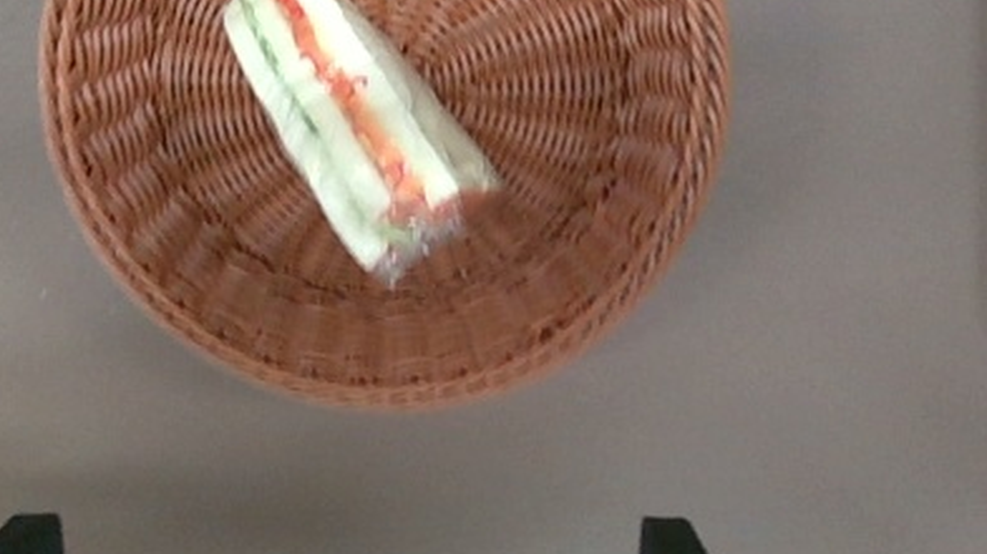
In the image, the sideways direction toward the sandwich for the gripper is left.
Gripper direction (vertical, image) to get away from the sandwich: down.
